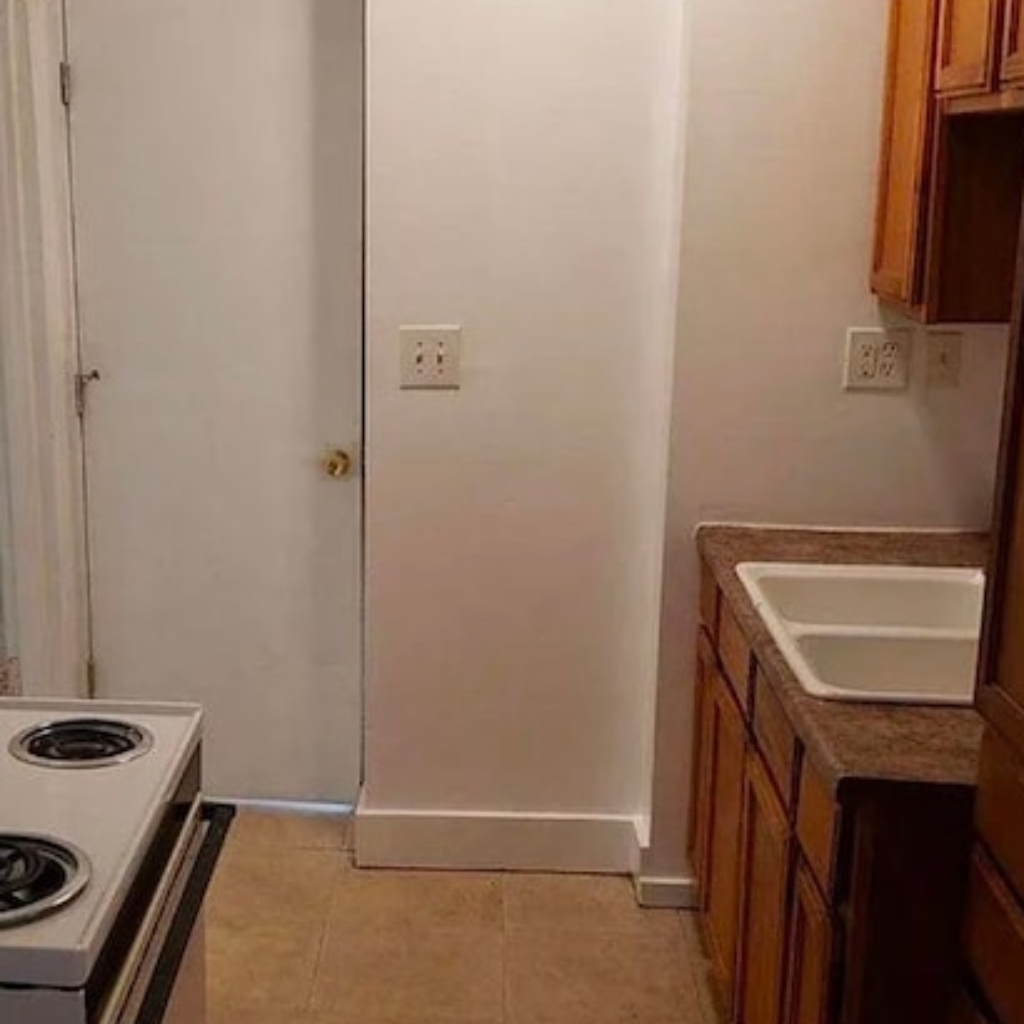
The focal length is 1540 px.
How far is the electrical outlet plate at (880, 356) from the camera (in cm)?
302.1
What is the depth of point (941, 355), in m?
3.02
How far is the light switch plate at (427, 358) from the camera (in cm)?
324.6
